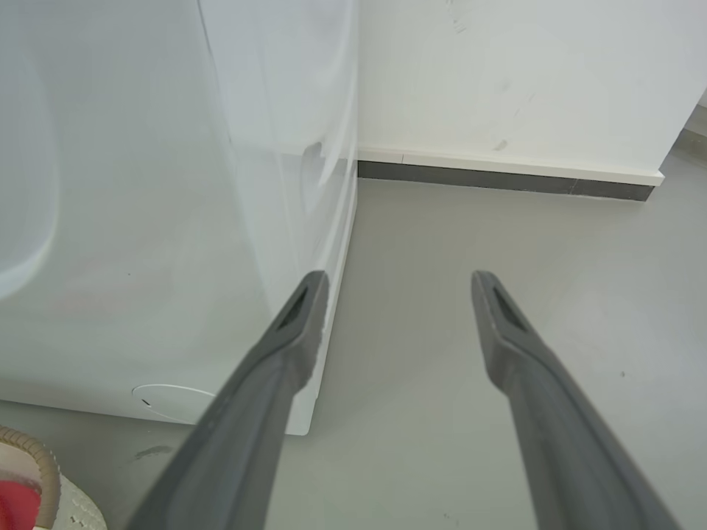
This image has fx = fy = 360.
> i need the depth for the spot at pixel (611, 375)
Approx. 19.4 inches
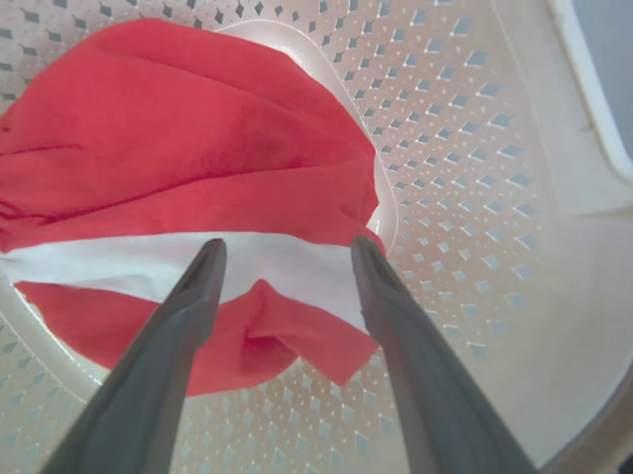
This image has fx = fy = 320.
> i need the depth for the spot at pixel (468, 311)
Approx. 6.5 inches
